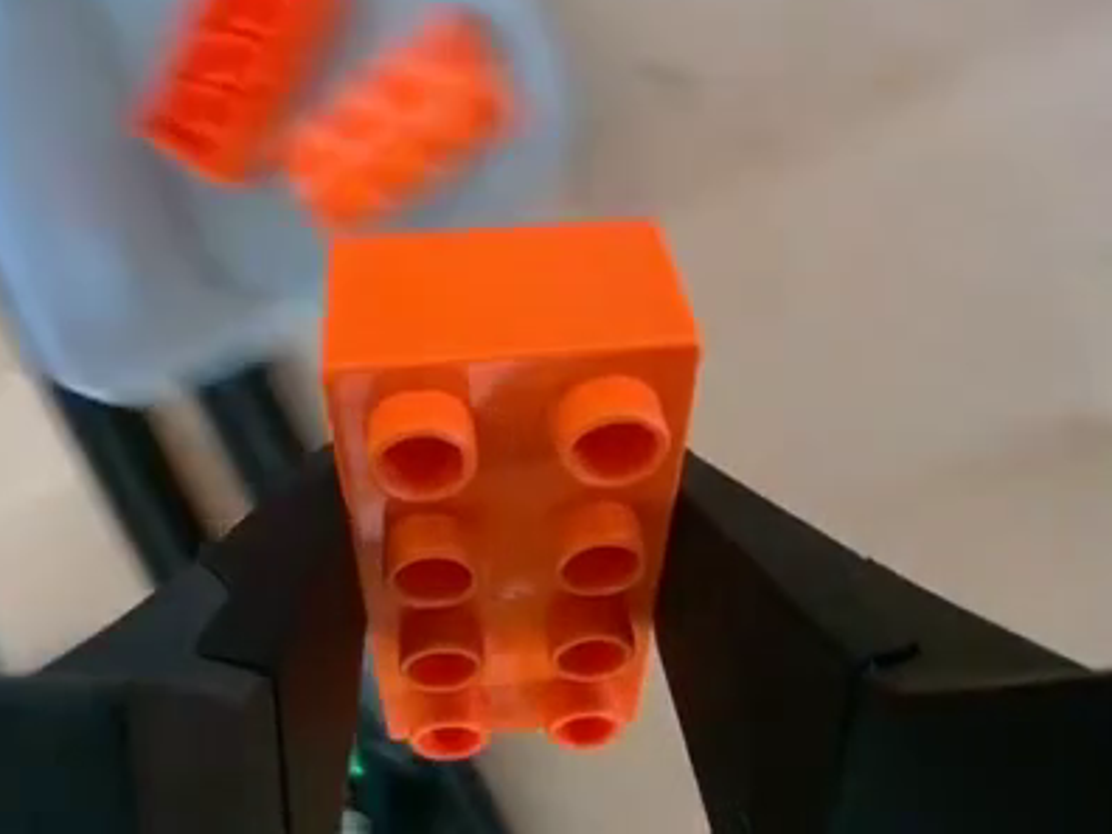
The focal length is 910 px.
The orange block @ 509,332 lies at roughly 3.0 inches from the camera.
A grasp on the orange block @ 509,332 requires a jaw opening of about 1.2 inches.
